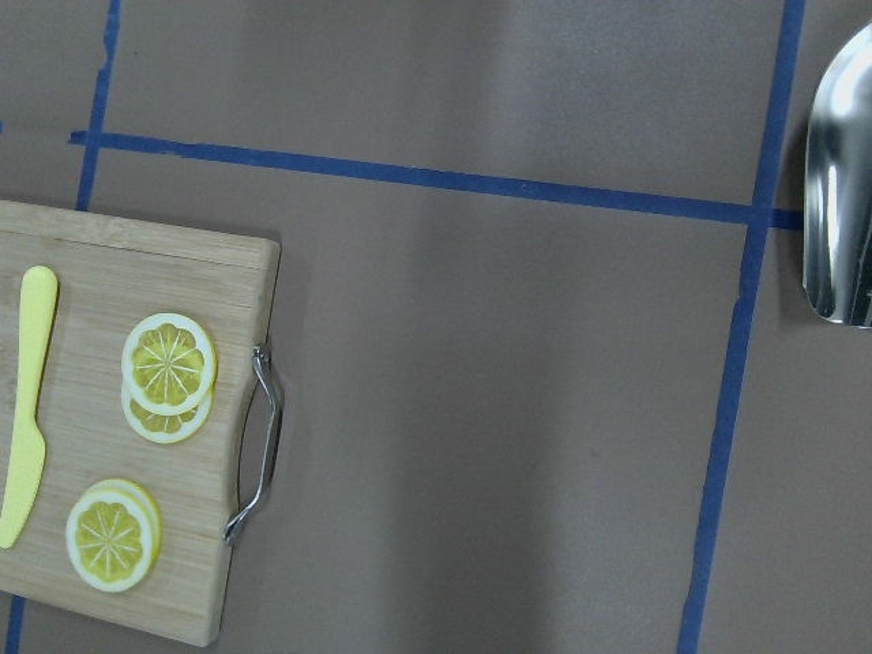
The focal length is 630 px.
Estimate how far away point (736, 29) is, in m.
0.331
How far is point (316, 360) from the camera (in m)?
0.371
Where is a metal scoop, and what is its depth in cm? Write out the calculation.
Position in the image: (837, 275)
Edge pixels: (837, 55), (837, 322)
Size in pixels = 322 - 55 = 267 px
Physical size ≈ 12.6 cm
Distance from the camera = focal length · physical size / size in pixels = 630 · 12.6 / 267 = 29.7 cm
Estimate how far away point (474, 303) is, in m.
0.354
